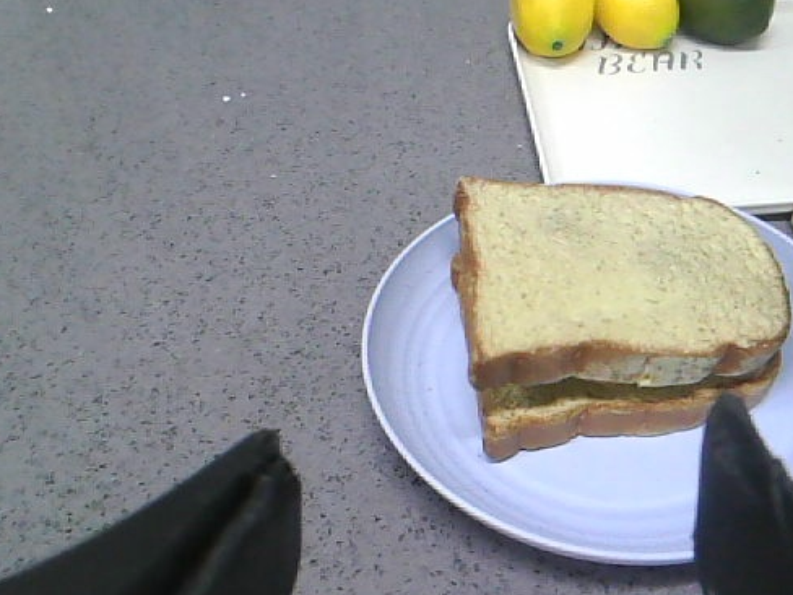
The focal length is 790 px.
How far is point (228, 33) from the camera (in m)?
0.625
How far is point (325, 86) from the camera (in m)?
0.570
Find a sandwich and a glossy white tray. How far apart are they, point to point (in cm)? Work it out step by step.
Sandwich: pixel (619, 306), depth ≈ 32.4 cm
Glossy white tray: pixel (758, 127), depth ≈ 53.0 cm
Difference in the image plane ≈ 16.9 cm
Depth difference = 53.0 - 32.4 = 20.6 cm
Total distance = √(difference in the image plane² + depth difference²) = √(16.9² + 20.6²) = 26.6 cm
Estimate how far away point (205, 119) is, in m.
0.535
